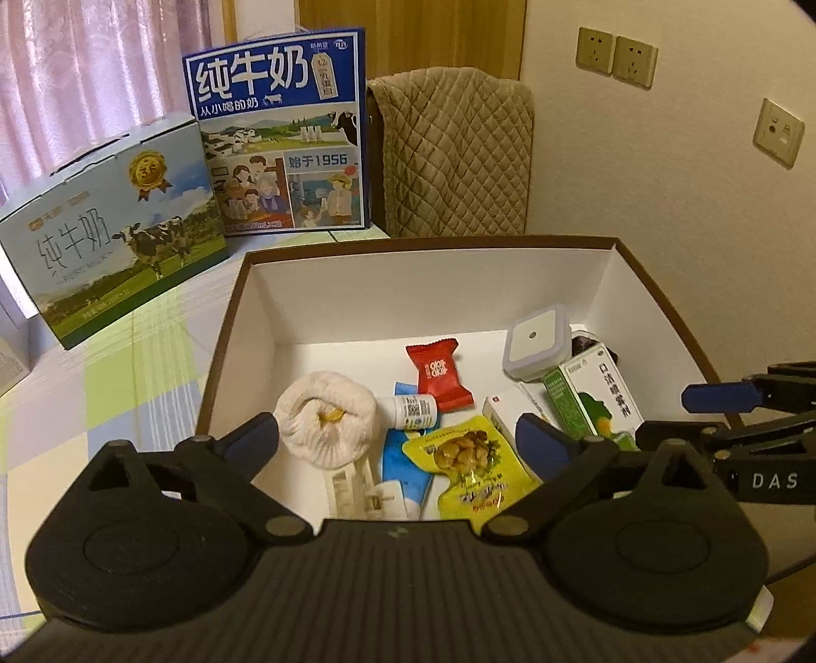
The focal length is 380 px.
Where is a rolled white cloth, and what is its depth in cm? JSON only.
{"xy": [327, 426], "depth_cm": 25.0}
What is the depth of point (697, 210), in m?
0.506
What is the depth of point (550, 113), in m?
0.684
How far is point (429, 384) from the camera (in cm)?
32.0
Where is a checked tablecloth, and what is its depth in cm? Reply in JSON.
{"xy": [102, 388], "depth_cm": 32.7}
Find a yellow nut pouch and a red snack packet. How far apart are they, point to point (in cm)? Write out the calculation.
Yellow nut pouch: at (469, 459), depth ≈ 27.3 cm
Red snack packet: at (436, 375), depth ≈ 32.1 cm
Gap across the image ≈ 6.3 cm
Depth gap = 32.1 - 27.3 = 4.8 cm
Total distance = √(gap across the image² + depth gap²) = √(6.3² + 4.8²) = 7.9 cm
